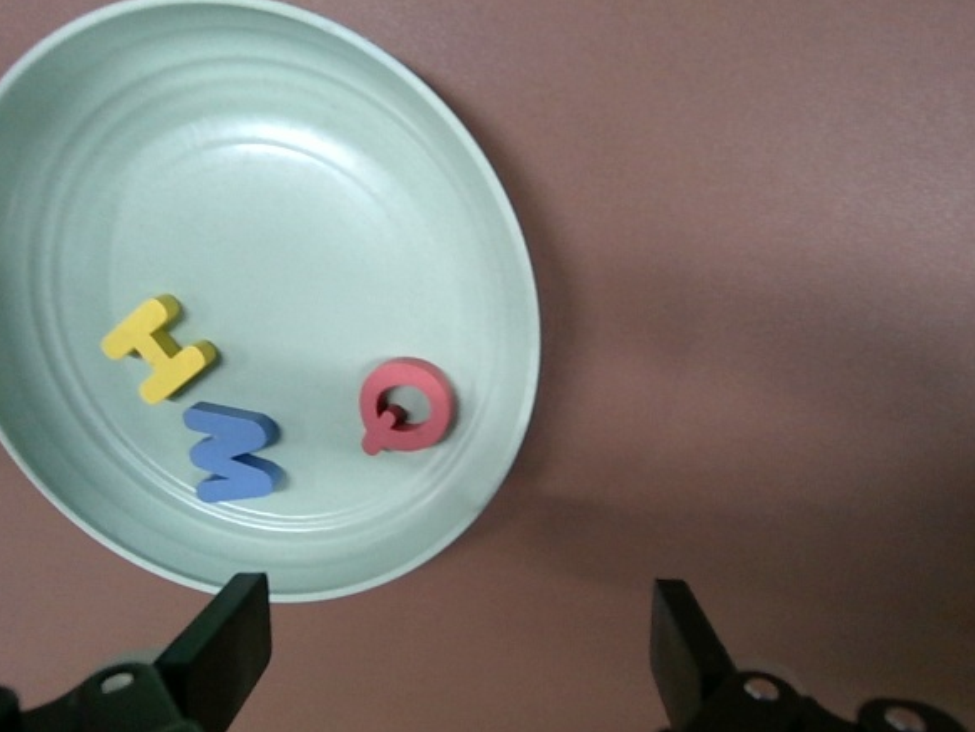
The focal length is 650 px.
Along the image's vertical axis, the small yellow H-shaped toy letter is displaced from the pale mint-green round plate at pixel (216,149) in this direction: down.
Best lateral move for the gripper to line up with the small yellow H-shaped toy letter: left.
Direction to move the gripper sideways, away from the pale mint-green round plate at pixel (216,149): right.
